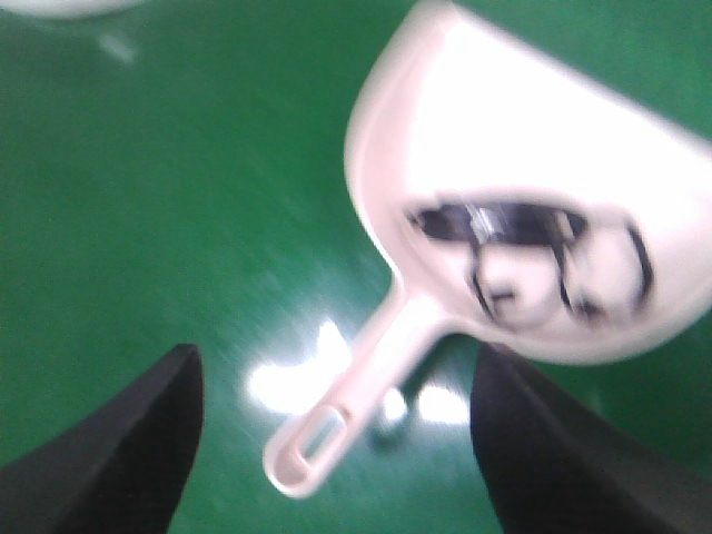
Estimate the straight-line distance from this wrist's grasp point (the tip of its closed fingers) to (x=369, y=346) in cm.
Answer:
18.5

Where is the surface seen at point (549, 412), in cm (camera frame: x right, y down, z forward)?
(3.4, 2.8, 9.1)

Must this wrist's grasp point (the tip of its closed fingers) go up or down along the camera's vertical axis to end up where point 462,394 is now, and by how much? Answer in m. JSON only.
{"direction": "down", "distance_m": 0.066}

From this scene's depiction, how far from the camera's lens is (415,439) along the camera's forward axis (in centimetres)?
35.3

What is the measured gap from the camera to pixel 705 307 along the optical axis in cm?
31.0

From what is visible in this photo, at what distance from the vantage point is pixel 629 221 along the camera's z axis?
1.087 ft

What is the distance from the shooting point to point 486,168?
0.366 meters

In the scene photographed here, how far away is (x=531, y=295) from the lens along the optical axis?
343 mm

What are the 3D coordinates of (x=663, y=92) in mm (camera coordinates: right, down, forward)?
(198, -92, 338)

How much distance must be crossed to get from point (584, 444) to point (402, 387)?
11.31 inches

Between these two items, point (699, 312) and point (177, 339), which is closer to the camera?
point (699, 312)

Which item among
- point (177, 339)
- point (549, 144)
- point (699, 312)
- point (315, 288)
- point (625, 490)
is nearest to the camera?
point (625, 490)

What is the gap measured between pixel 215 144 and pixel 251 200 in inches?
2.41

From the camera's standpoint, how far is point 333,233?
0.396m

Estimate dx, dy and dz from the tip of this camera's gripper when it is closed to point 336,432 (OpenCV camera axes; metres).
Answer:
(-0.002, 0.070, 0.171)

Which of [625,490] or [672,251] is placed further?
[672,251]

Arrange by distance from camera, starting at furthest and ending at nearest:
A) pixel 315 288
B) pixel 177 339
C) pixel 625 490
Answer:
pixel 177 339
pixel 315 288
pixel 625 490

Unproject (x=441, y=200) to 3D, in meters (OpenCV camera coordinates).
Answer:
(0.068, -0.028, 0.372)

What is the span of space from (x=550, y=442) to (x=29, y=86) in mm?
576

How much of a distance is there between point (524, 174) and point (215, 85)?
257 mm

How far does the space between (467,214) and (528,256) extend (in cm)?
4.8

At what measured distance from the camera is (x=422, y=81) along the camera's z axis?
38.5 cm

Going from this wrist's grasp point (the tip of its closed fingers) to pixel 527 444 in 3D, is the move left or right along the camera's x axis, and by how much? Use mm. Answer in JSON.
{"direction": "right", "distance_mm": 30}

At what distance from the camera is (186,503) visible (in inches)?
13.19

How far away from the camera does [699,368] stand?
0.307 m

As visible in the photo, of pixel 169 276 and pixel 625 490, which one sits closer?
pixel 625 490

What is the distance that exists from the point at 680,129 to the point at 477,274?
146 millimetres
